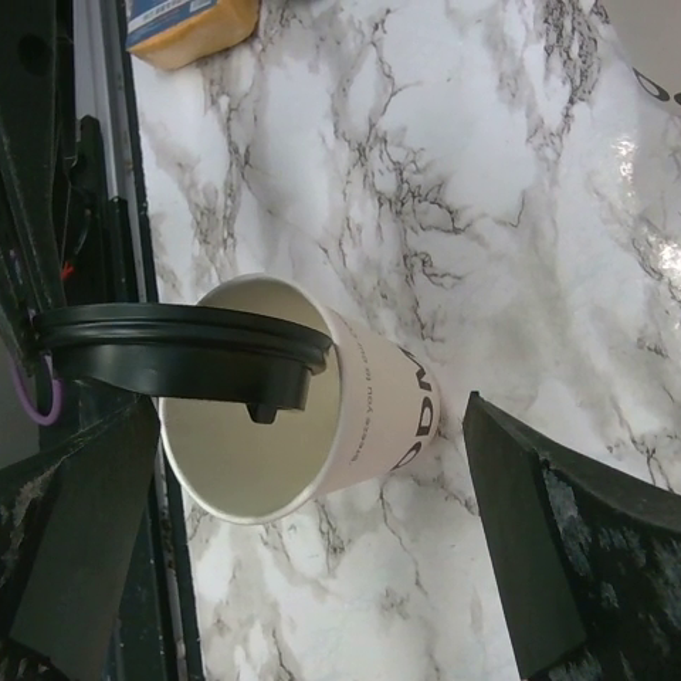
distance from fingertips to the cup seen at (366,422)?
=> 5 centimeters.
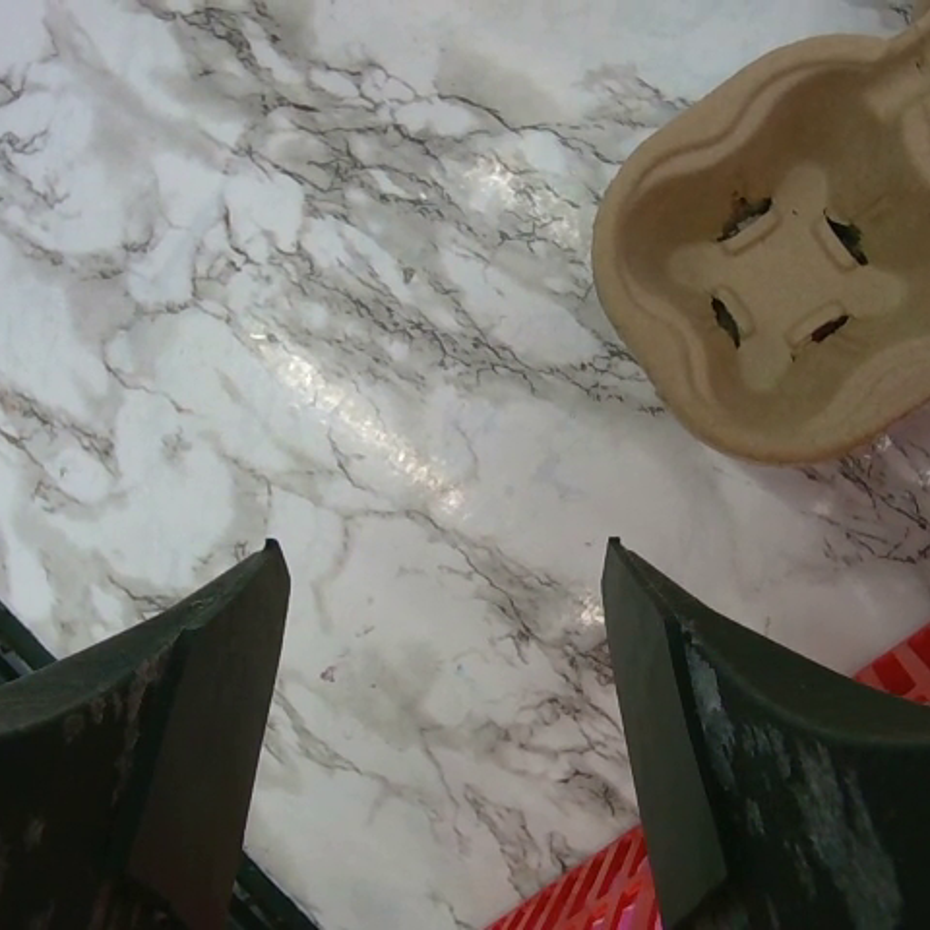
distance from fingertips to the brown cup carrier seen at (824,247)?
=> 18 centimeters.
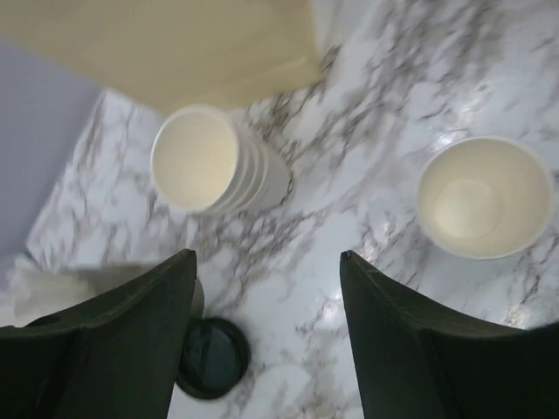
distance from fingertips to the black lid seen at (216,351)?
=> 32 centimeters.
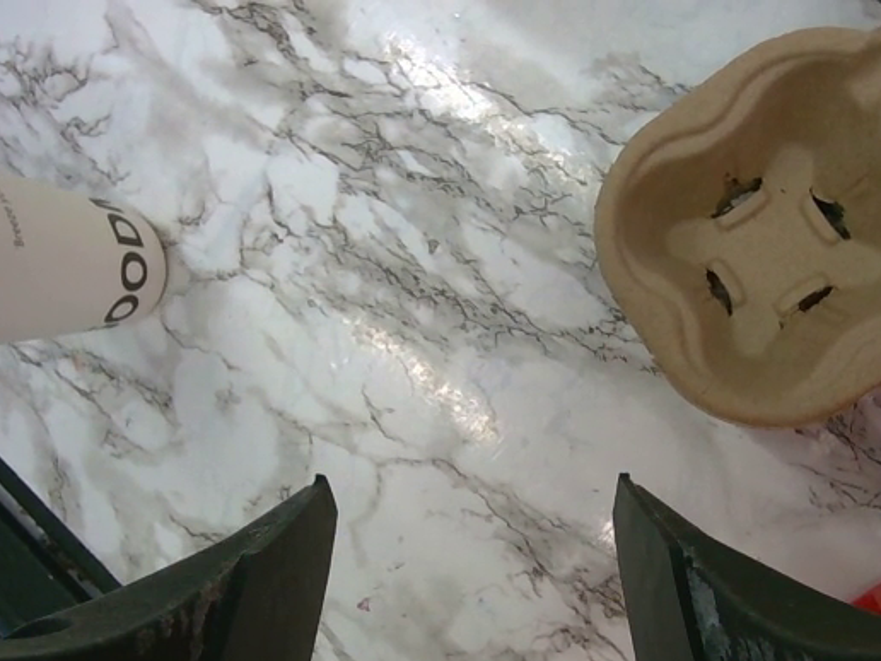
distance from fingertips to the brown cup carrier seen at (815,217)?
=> 17 centimeters.
